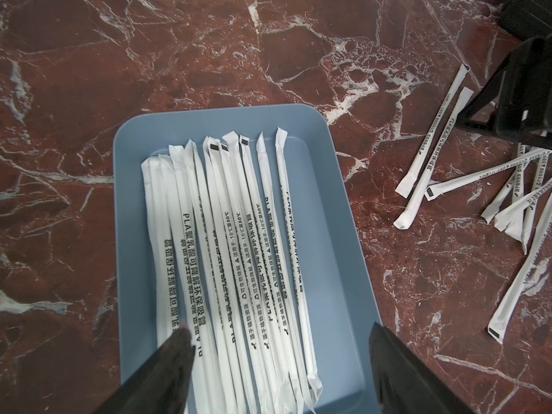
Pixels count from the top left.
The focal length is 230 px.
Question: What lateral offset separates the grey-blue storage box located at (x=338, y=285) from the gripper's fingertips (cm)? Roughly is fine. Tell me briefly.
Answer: Around 5 cm to the right.

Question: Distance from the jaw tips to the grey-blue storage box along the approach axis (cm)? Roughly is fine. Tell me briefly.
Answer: Roughly 10 cm.

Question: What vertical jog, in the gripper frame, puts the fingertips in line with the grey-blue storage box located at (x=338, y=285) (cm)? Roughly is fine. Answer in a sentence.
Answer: It's 8 cm down.

